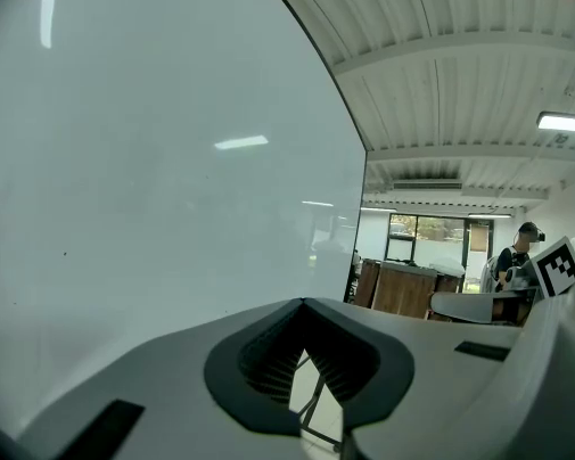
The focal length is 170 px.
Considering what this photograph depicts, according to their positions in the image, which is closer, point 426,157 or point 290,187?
point 290,187

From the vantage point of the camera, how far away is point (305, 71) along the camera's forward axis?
0.302 meters

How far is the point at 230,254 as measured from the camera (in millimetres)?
241

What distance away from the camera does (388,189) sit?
3380 mm

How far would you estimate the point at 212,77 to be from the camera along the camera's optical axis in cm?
16.4

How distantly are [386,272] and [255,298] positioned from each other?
2.331m

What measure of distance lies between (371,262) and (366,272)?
17.5 cm

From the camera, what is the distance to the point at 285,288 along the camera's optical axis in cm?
36.1

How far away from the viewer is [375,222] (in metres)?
4.646

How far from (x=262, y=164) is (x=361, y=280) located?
8.272ft

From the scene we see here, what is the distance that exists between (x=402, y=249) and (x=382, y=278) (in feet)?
9.663

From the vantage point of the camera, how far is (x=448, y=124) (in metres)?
1.432

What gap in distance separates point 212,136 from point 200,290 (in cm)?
19.6

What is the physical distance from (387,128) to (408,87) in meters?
0.771

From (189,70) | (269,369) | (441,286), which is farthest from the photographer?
(441,286)

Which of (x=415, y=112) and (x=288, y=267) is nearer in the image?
(x=288, y=267)

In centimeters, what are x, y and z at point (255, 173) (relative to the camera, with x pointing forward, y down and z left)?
(25.4, -8.6, 5.0)

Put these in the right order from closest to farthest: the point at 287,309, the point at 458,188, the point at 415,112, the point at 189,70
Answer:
the point at 287,309 < the point at 189,70 < the point at 415,112 < the point at 458,188

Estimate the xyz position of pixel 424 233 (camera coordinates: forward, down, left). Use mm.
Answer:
(4092, 195, -3916)

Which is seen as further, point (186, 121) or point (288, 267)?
point (288, 267)

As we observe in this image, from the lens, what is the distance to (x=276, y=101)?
0.841ft

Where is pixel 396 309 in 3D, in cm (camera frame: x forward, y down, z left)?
(196.7, 110.6, -143.7)

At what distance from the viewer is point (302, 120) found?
32.2cm
